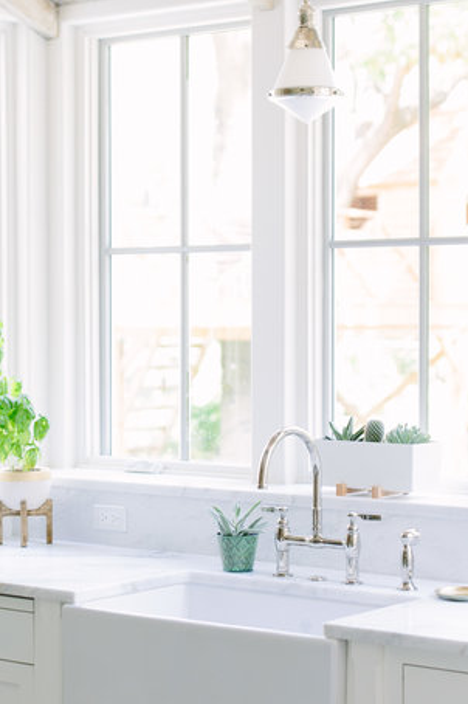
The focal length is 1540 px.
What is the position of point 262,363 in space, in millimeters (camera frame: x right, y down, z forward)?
(74, 30, 3970)

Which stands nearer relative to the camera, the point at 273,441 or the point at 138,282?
the point at 273,441

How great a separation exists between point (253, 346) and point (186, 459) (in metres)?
0.43

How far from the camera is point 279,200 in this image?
3.92 m

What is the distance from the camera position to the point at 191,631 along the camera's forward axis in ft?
10.2

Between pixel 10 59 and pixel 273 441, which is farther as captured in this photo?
pixel 10 59

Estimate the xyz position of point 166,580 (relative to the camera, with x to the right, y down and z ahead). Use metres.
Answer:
(-0.16, 0.53, 3.60)

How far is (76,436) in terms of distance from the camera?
14.6ft

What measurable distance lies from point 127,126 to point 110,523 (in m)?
1.13

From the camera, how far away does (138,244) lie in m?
4.37

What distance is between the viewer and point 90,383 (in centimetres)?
445

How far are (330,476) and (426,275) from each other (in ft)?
1.82

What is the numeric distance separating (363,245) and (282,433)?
643 mm

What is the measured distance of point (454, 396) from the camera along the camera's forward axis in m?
3.67

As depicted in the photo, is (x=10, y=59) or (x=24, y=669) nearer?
(x=24, y=669)

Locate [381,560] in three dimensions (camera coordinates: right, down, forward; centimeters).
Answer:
(34, 48, 357)

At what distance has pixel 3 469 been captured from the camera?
13.7 ft

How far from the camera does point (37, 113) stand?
4430mm

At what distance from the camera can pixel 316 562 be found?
368 cm

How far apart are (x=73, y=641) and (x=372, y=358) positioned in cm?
106

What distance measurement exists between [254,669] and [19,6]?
2.15 metres
